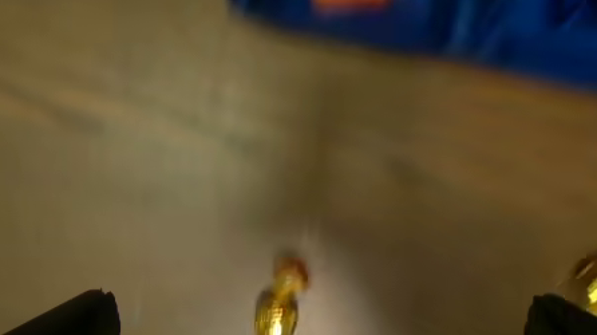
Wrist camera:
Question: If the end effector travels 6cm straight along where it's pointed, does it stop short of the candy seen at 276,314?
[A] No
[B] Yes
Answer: B

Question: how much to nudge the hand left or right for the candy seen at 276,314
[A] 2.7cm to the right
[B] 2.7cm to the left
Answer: B

